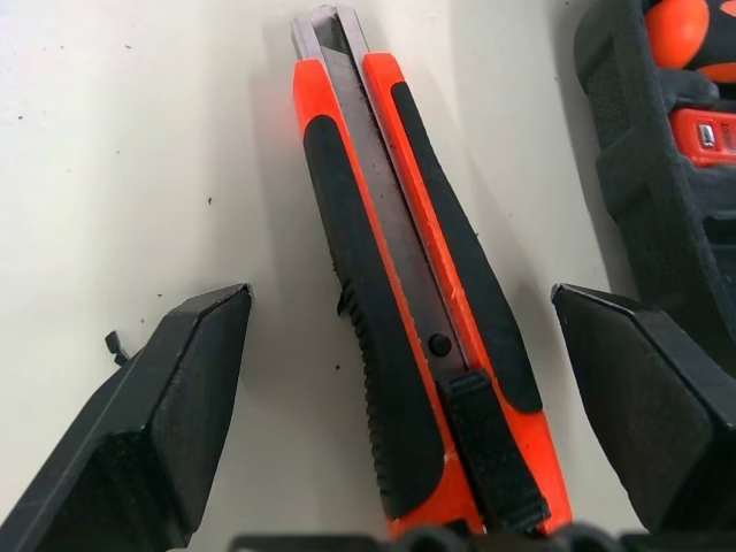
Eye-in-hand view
1. How far into the scene is the point at (366, 253), counting from the camera? Answer in a sentence.
From the look of it, the point at (366, 253) is 3.6 inches from the camera.
2. How far into the scene is the point at (151, 349), counting from the camera? Answer in a sentence.
From the look of it, the point at (151, 349) is 2.7 inches from the camera.
3. How far into the scene is the point at (430, 237), counting from the camera? Answer in a sentence.
From the look of it, the point at (430, 237) is 3.8 inches from the camera.
4. How far into the scene is the point at (315, 106), counting from the camera? Answer in a sentence.
From the look of it, the point at (315, 106) is 4.1 inches from the camera.
5. How far into the scene is the point at (551, 231), counting from the camera? Answer in a sentence.
From the look of it, the point at (551, 231) is 4.8 inches from the camera.
